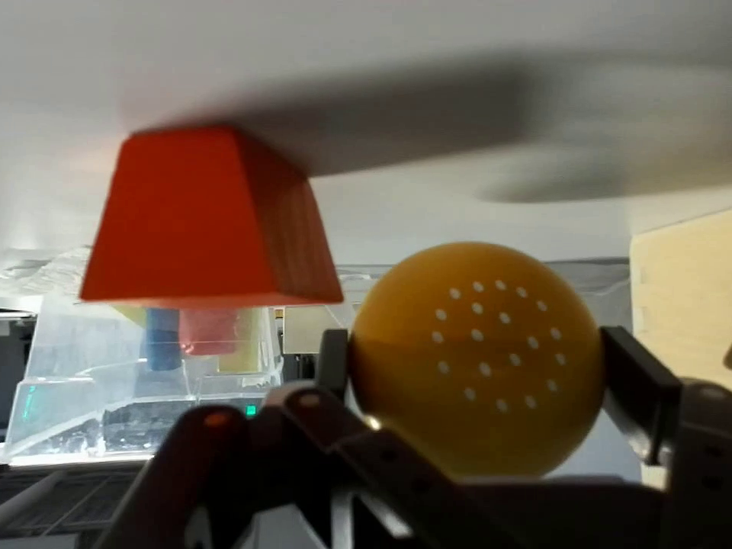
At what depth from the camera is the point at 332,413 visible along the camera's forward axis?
111mm

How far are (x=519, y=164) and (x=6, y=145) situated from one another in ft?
0.364

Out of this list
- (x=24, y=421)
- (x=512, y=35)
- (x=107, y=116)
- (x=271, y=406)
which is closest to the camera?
(x=512, y=35)

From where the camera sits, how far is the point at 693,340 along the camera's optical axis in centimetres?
19.5

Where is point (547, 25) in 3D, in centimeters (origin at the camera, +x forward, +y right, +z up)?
(7.2, 2.3, 3.2)

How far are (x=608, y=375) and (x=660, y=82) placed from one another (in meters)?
0.081

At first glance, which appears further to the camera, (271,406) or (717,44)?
(271,406)

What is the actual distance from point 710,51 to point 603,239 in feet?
0.594

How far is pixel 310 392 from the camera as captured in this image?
0.392ft

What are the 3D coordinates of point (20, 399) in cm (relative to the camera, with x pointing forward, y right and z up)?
(37.8, -23.2, -8.4)

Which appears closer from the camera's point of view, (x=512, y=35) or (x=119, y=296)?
(x=512, y=35)

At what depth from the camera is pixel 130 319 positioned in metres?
0.433

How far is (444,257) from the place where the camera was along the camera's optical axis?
150 mm

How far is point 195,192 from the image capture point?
10.2cm

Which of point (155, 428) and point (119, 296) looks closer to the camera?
point (119, 296)

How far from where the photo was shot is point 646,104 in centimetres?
10.1

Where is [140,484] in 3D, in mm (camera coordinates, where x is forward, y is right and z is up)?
(92, -37, -35)

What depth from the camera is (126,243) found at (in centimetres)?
10.4

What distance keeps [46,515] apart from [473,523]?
18.661 ft

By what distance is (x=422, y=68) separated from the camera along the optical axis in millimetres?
83

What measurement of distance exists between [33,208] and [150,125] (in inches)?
3.39

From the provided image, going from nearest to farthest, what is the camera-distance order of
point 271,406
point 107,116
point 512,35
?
point 512,35 → point 107,116 → point 271,406
